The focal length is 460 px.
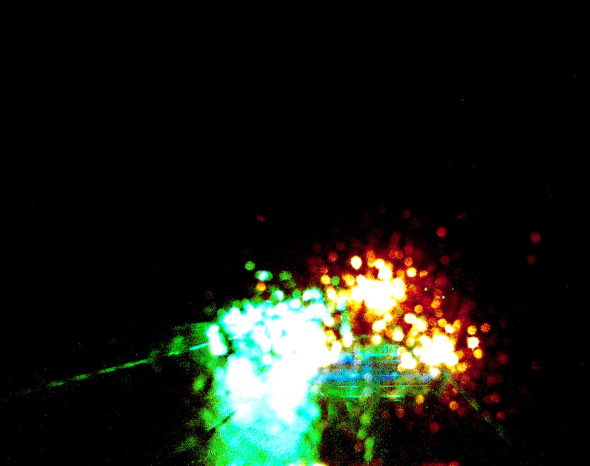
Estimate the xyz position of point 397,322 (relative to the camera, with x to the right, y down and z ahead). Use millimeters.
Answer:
(1175, 1015, 5159)

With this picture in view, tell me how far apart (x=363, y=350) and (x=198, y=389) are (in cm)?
413

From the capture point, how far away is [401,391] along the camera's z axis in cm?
501

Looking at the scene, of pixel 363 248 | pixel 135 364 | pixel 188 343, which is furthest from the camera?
pixel 188 343

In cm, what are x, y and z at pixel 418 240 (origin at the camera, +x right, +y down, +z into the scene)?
(143, 7, 522)

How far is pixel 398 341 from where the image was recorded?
5.16m

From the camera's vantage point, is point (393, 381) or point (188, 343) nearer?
point (393, 381)

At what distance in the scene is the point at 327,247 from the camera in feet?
18.0

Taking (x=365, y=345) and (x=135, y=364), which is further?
(x=135, y=364)

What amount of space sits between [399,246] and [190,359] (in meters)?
8.24

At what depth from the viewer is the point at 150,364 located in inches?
454

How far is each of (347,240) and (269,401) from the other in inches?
120

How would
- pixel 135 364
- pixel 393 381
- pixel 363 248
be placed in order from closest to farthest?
1. pixel 393 381
2. pixel 363 248
3. pixel 135 364

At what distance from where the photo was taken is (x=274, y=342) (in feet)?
49.4

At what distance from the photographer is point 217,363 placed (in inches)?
436

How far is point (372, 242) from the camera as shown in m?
5.44

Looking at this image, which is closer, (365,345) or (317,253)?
(365,345)

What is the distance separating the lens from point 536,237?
922 inches

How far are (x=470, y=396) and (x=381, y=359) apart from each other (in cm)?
260

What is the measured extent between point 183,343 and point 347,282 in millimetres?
10869

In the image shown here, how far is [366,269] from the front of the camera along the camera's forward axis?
5366 millimetres

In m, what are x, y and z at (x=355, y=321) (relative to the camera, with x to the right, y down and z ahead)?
(0.69, 1.01, 5.27)

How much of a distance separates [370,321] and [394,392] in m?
0.87
